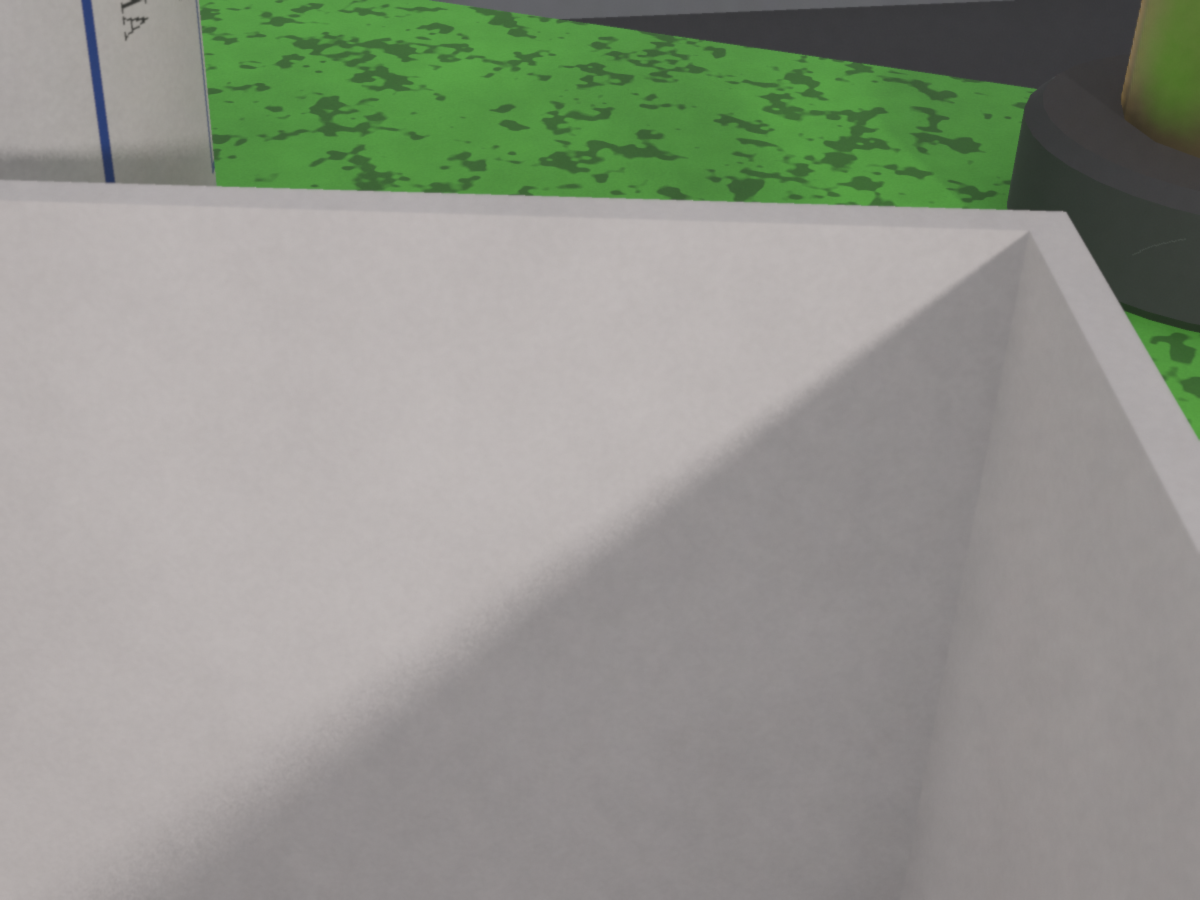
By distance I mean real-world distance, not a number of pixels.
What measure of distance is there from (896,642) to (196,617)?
0.078 m

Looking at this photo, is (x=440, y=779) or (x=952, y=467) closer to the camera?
(x=952, y=467)

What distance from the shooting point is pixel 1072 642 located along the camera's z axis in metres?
0.143

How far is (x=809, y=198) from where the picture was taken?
458mm

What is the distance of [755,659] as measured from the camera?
0.188 meters

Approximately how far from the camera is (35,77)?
0.198m

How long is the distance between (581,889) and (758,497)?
0.205 feet

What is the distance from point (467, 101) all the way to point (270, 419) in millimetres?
355

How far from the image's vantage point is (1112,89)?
43.8cm

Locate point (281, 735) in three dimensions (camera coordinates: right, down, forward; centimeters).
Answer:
(-3.7, 3.3, 19.4)

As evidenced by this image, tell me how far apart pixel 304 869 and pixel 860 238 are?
0.106m

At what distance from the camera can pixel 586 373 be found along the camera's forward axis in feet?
0.551

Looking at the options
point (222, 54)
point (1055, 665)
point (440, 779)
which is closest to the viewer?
point (1055, 665)

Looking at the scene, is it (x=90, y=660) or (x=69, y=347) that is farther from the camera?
(x=90, y=660)

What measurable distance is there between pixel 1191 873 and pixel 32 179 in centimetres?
15.5

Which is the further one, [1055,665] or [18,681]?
[18,681]

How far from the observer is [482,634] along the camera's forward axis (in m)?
0.186

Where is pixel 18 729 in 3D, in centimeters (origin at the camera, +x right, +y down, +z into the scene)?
(-6.8, 3.2, 19.3)

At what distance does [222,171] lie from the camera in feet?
1.505

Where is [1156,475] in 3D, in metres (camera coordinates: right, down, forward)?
(0.042, 0.002, 0.124)

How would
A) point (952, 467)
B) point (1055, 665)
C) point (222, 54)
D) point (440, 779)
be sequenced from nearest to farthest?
1. point (1055, 665)
2. point (952, 467)
3. point (440, 779)
4. point (222, 54)

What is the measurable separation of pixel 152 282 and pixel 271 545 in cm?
3.3

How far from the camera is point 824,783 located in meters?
0.199
